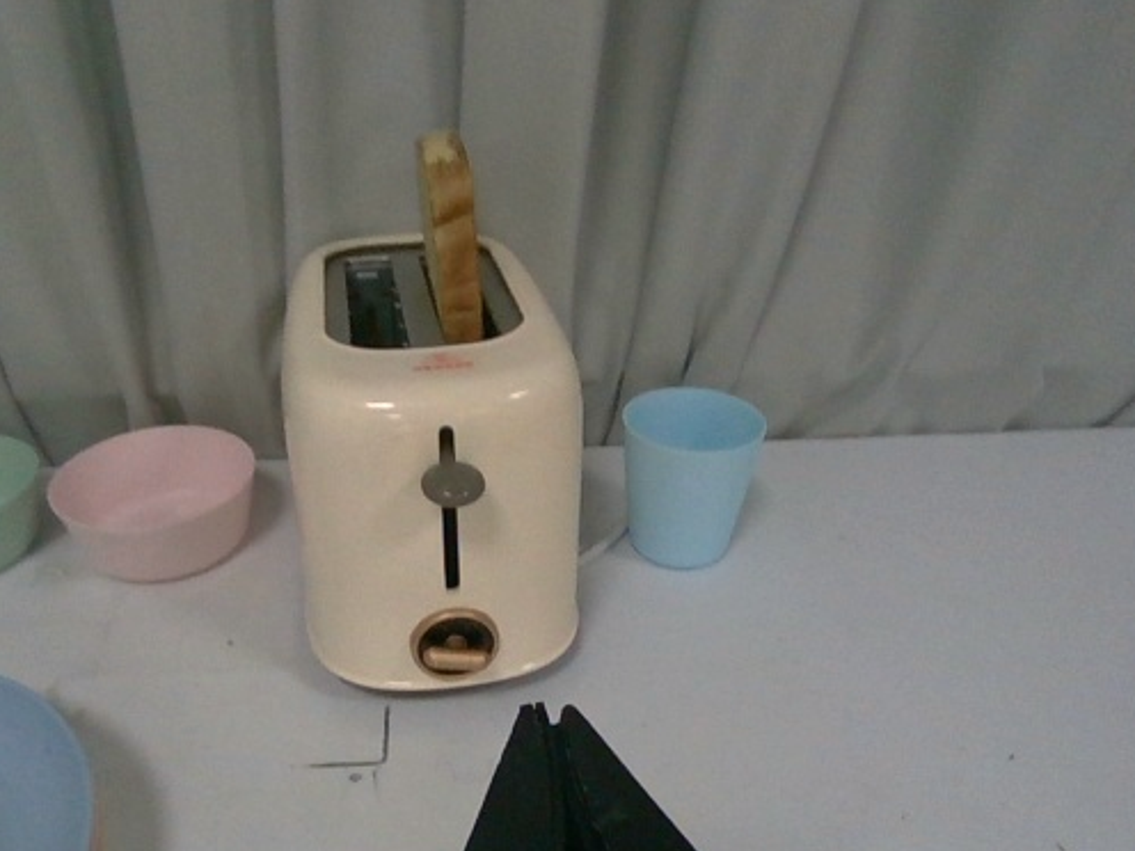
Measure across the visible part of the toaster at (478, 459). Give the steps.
True size ≈ 12.2 cm
Opposite edges: (290, 470), (581, 454)
Size in pixels = √((581 - 290)² + (470 - 454)²) = 291 px
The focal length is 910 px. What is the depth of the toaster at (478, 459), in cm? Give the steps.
Depth = focal length · true size / size in pixels = 910 · 12.2 / 291 = 38.2 cm
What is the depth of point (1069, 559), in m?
0.517
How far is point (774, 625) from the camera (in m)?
0.476
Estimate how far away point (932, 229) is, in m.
0.528
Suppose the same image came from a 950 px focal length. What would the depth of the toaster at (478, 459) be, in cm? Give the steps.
Depth = focal length · true size / size in pixels = 950 · 12.2 / 291 = 39.8 cm
